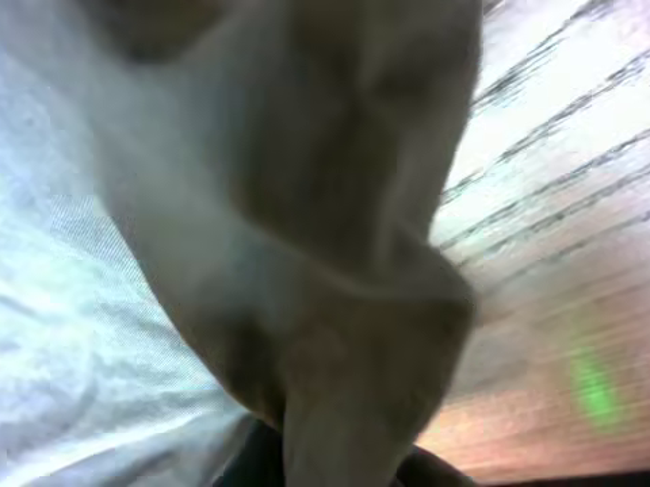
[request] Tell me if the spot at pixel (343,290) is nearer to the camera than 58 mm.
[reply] nope
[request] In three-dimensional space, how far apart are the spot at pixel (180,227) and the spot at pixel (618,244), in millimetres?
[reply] ~90 mm
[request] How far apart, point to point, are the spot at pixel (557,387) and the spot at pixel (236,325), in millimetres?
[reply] ~96 mm
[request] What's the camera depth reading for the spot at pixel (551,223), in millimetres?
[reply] ~86 mm
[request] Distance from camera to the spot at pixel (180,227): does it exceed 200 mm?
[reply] nope
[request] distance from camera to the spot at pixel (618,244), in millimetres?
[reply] ~88 mm
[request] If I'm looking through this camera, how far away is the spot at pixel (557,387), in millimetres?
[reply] ~132 mm
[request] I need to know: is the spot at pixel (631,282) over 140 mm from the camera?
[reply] nope
